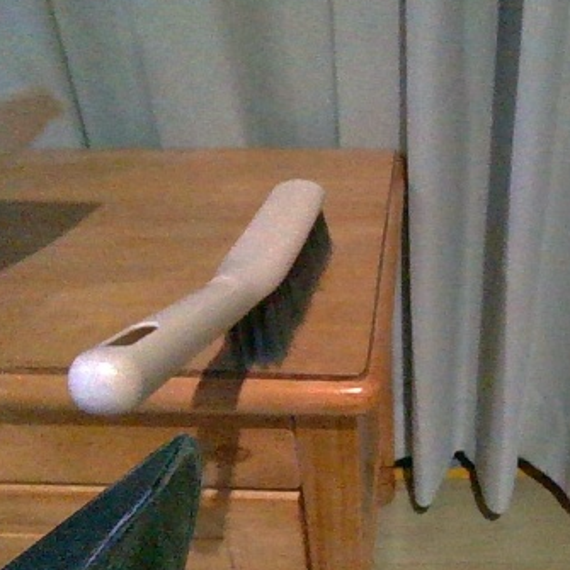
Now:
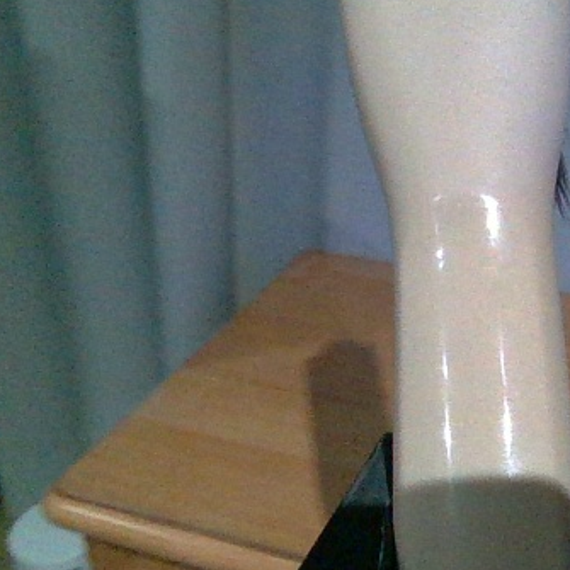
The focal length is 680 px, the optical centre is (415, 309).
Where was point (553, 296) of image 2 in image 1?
moved
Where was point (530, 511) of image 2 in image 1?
moved
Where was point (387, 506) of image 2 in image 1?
on the gripper
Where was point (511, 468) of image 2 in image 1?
moved
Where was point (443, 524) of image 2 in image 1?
moved
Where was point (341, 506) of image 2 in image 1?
on the gripper
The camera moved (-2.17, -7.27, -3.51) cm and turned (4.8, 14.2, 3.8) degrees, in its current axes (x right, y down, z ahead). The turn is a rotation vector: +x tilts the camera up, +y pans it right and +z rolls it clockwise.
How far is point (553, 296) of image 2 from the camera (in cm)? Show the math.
Same point in image 1: it moved, so can't triangulate
Depth: about 9.1 cm
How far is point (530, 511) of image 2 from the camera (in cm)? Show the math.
Same point in image 1: it moved, so can't triangulate
Depth: about 7.6 cm
